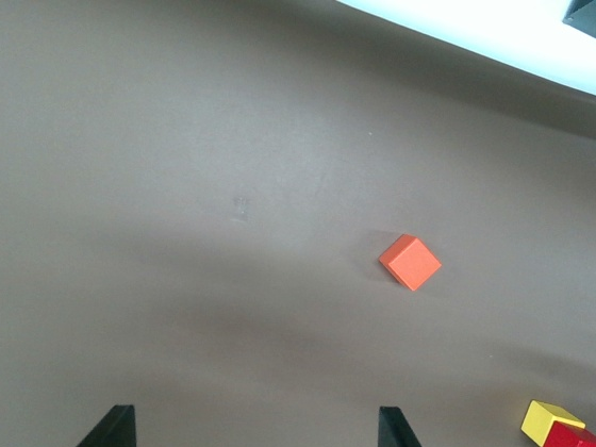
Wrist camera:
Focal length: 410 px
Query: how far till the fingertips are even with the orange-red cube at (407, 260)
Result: 35.8 centimetres.
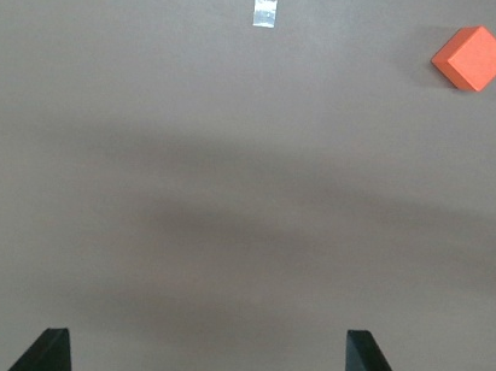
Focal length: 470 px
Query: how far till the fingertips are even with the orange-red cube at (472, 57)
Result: 33.7 centimetres.
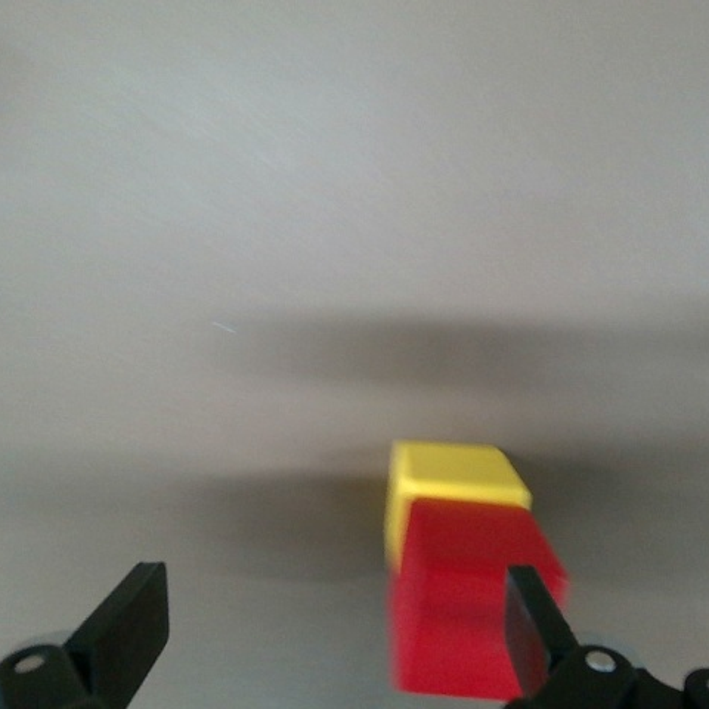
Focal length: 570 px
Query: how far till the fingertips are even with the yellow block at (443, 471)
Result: 7.3 centimetres.
